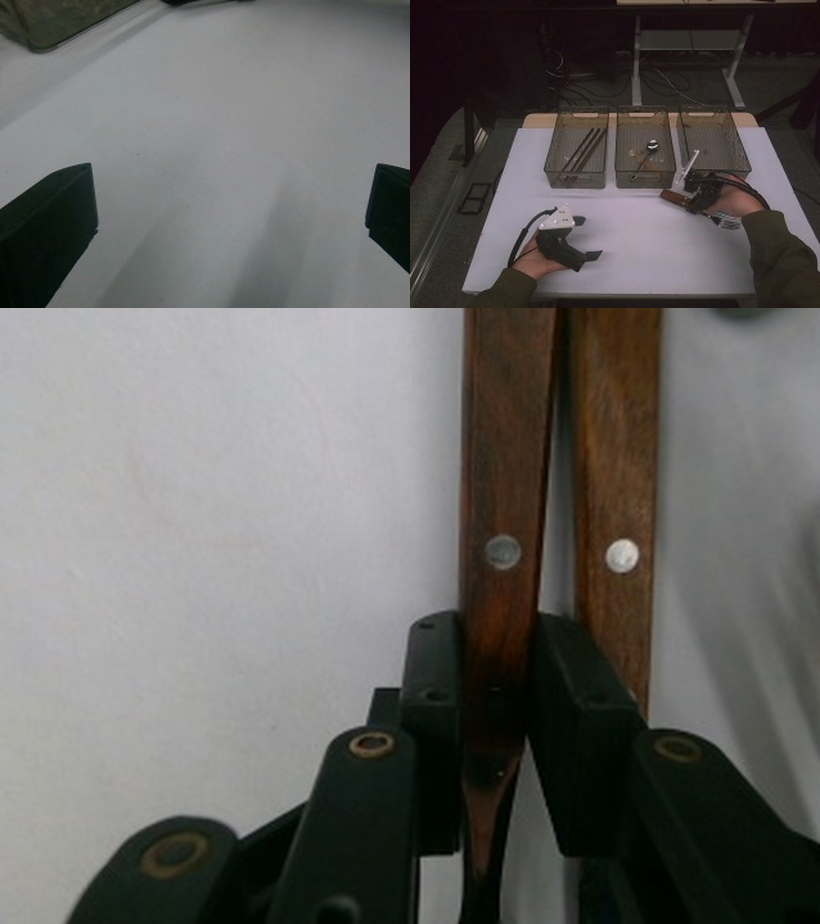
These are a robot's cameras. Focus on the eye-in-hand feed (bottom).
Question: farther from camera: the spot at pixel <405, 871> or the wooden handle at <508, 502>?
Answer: The wooden handle at <508, 502> is deeper.

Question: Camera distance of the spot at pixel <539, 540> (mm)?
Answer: Roughly 84 millimeters from the viewpoint.

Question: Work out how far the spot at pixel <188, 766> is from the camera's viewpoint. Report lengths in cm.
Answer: 11.7 centimeters, roughly.

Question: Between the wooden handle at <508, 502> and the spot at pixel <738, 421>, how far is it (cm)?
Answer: Straight line: 5.9 centimeters.

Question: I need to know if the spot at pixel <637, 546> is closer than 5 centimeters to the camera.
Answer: No.

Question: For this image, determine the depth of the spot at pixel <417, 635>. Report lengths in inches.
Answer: Approximately 3.5 inches.

